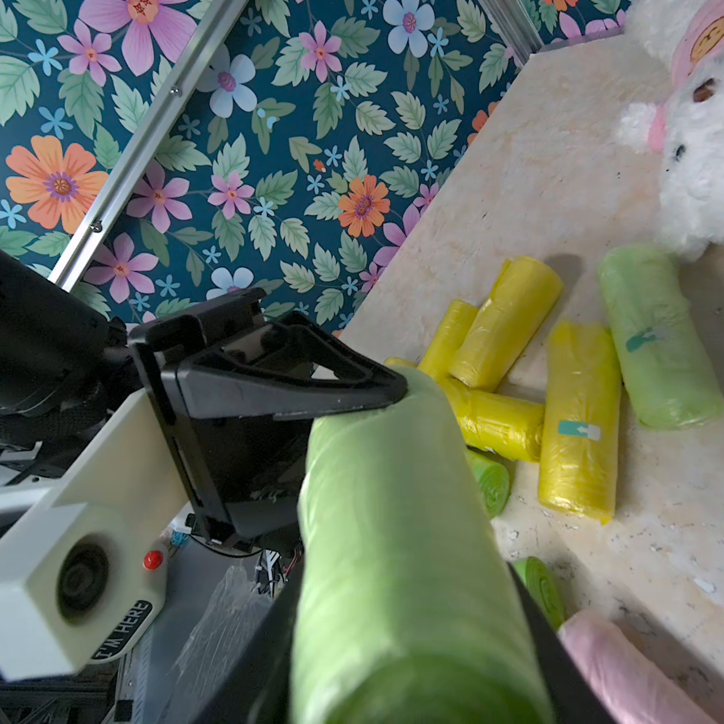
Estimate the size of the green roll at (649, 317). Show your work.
True size ≈ 14.4 cm
Endpoints: (625, 246), (686, 427)
Size in pixels = √((686 − 625)² + (427 − 246)²) = 191 px
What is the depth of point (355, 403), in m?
0.13
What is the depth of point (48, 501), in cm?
11.5
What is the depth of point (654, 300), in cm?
29.9
